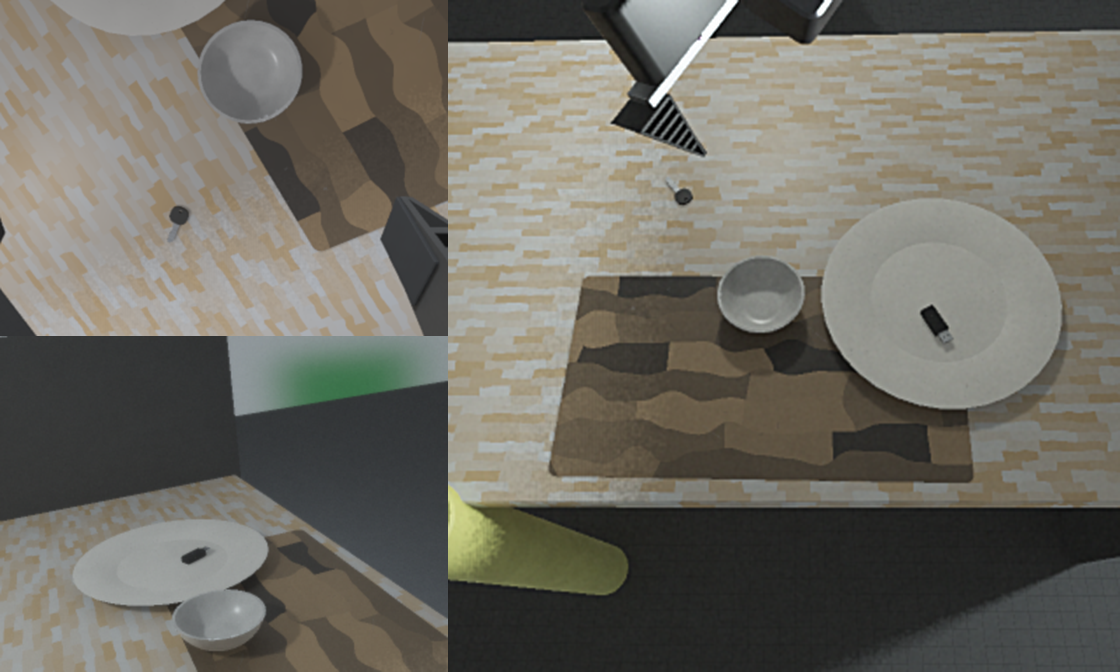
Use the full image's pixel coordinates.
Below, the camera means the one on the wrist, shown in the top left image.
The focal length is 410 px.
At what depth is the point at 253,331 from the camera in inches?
20.26

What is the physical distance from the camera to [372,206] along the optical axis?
442 mm

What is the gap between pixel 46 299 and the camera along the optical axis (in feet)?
1.74

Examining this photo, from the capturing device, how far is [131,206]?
468 millimetres

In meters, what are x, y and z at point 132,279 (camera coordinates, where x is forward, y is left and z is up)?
(0.505, 0.115, -0.136)

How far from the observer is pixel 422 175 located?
42.5 cm

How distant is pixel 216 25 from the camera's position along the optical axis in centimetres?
38.6

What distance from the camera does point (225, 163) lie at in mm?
439

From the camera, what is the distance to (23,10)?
39.5 cm

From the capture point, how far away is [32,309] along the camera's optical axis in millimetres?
539
